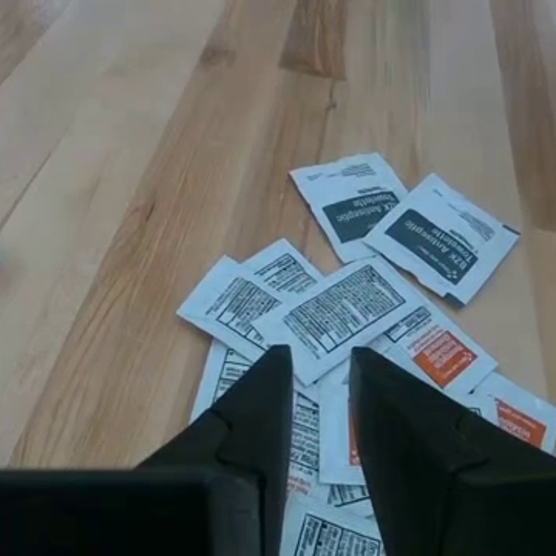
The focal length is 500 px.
If the white antiseptic towelette packet located at (439, 238) were packed so it is in the same image column as the small pale packet located at (528, 417), would that mean pushing it right? Answer: yes
Which side of the photo is the white antiseptic towelette packet located at (439, 238) not on, right or left? Answer: left
Treating the image as a 2D array with row 0 at the bottom, is the small pale packet located at (528, 417) in a higher-numbered row than the white antiseptic towelette packet located at (439, 238)? Answer: no
